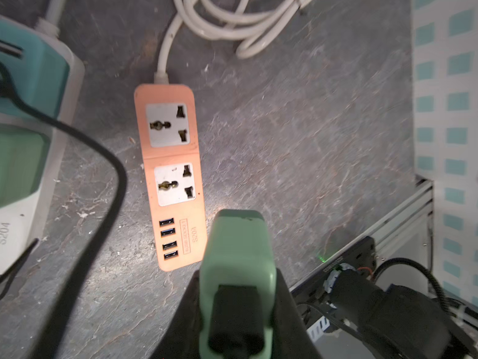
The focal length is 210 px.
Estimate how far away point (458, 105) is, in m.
0.38
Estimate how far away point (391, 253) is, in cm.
41.2
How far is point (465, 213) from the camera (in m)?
0.42
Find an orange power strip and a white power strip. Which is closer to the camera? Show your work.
Orange power strip: pixel (164, 103), depth ≈ 17.3 cm
White power strip: pixel (2, 231), depth ≈ 14.1 cm
Depths: 14.1 < 17.3
Closer to the camera: white power strip
